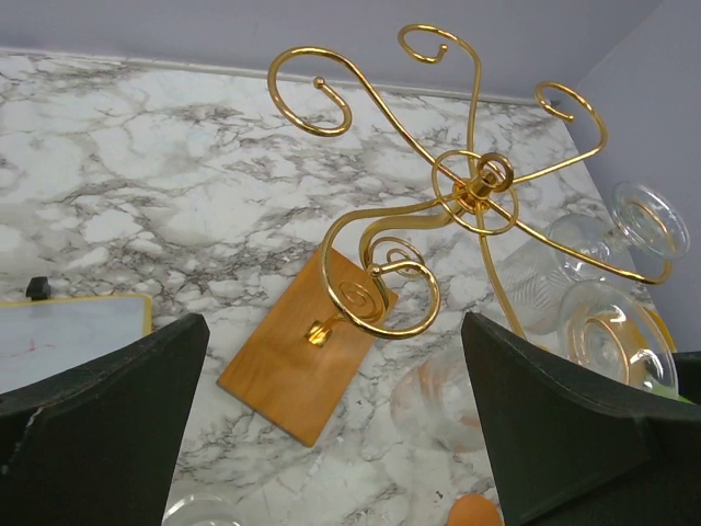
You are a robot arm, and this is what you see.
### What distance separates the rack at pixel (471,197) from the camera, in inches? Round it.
Approximately 9 in.

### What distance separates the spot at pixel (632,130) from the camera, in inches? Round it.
Approximately 31 in.

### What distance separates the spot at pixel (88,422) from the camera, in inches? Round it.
Approximately 3 in.

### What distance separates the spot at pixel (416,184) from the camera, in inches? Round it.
Approximately 26 in.

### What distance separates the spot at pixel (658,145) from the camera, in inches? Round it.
Approximately 30 in.

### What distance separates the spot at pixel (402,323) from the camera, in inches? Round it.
Approximately 22 in.

